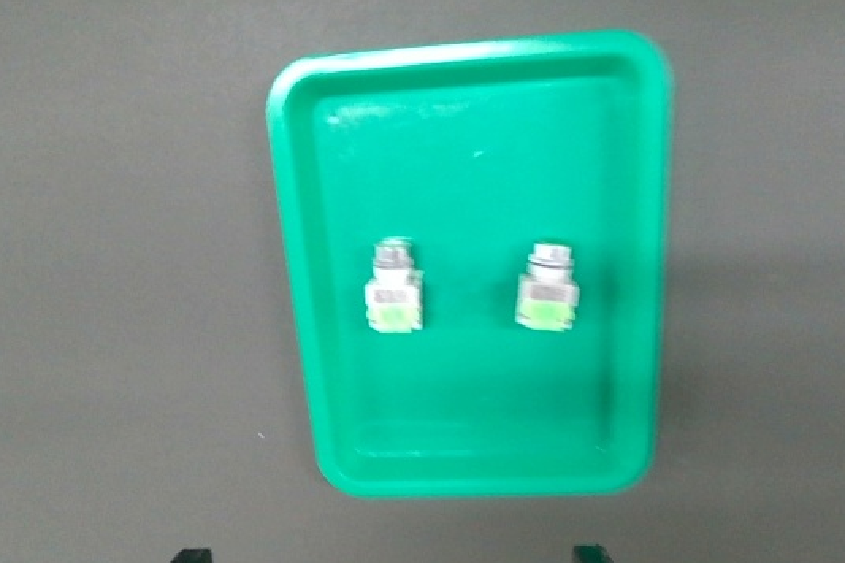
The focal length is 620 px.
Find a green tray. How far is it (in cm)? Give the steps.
Location: (477, 151)
Edge pixels: (468, 44), (477, 496)
Apparent span = √((477 - 468)² + (496 - 44)²) = 452 px
True span ≈ 33.2 cm
Depth = focal length × true span / apparent span = 620 × 33.2 / 452 = 45.5 cm
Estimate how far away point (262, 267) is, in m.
0.477
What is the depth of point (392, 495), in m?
0.506
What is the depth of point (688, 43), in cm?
40.3
